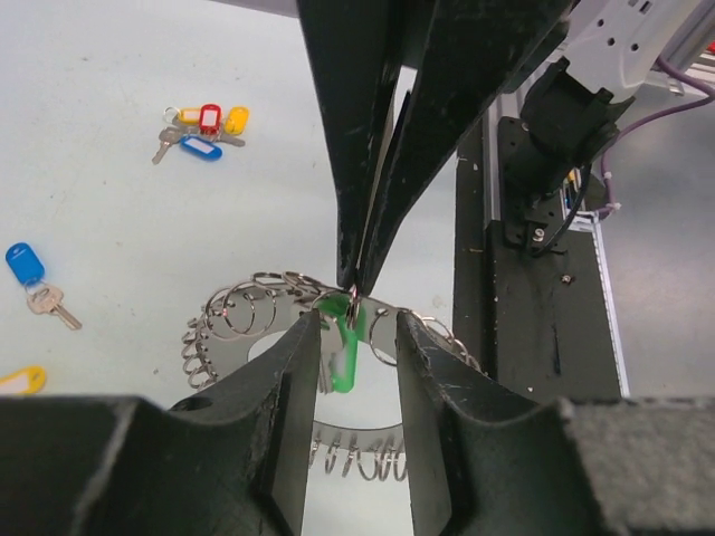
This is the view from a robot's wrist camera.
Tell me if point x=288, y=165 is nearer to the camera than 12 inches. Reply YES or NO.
NO.
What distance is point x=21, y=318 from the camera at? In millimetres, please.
362 millimetres.
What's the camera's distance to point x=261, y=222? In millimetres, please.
443 millimetres.
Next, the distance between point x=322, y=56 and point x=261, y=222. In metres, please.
0.361 metres.
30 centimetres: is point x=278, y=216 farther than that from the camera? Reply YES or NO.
YES.
